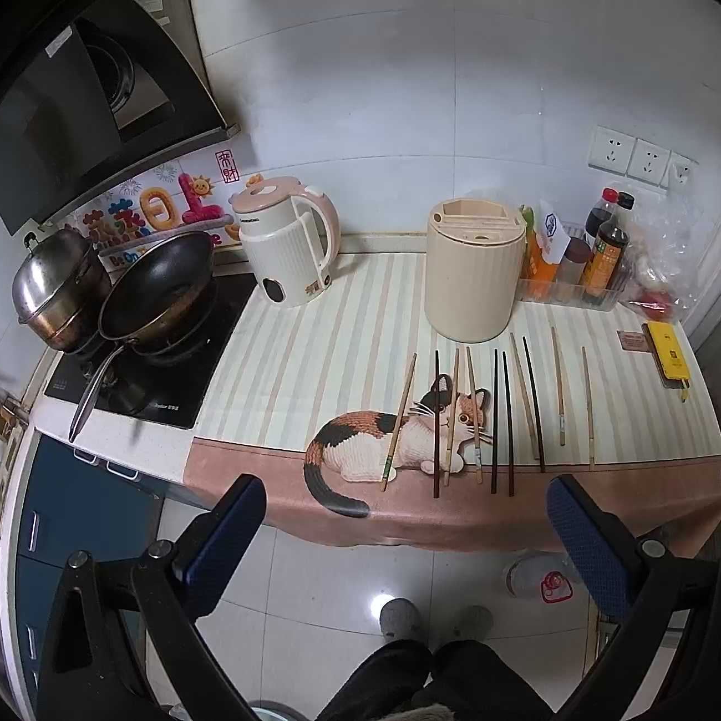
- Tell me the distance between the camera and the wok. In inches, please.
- 23.9 inches.
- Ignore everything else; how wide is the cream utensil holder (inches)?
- 5.8 inches.
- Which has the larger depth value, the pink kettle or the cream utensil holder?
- The pink kettle.
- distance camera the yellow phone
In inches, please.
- 20.4 inches.
